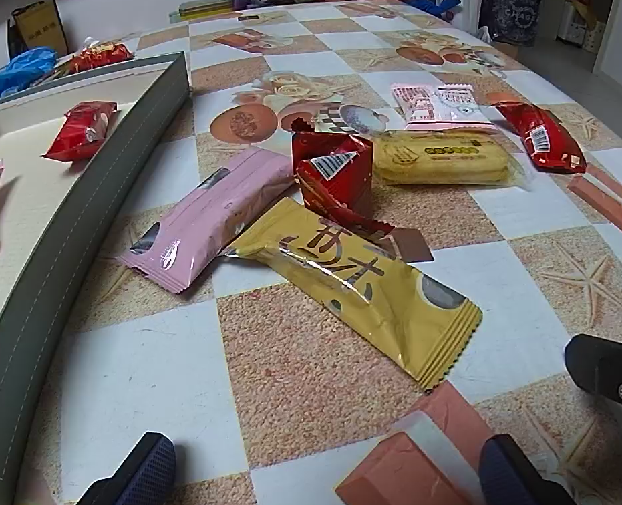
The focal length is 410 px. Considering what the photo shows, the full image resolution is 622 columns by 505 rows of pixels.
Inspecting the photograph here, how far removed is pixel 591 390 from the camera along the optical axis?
0.104 metres

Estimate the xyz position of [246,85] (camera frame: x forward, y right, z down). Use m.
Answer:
(0.280, -0.047, -0.123)

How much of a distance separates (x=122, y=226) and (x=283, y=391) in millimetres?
113

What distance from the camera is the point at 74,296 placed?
5.68 inches

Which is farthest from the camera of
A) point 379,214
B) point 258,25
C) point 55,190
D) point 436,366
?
point 258,25

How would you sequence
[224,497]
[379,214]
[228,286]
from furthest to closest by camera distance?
[379,214]
[228,286]
[224,497]

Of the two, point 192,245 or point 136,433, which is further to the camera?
point 192,245

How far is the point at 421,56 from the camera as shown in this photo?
33.4 cm

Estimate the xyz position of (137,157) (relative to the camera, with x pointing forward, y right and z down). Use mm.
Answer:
(200, -90, -53)

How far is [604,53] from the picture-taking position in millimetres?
2018

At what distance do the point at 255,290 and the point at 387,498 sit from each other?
8.4cm

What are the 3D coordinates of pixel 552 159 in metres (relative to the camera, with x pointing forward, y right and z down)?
(0.205, 0.137, -0.060)

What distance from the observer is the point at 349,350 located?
0.423ft

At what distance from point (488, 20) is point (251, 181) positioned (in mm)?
1633

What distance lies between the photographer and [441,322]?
0.128 m

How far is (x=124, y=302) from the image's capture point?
14.5 centimetres

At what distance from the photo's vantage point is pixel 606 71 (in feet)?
6.722

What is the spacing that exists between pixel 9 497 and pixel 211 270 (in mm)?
112

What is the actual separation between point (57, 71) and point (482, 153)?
0.435 m

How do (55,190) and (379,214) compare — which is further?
(55,190)

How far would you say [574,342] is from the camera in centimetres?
11.5

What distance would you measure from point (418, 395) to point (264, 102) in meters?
0.209

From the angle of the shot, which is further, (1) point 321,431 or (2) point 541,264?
(2) point 541,264
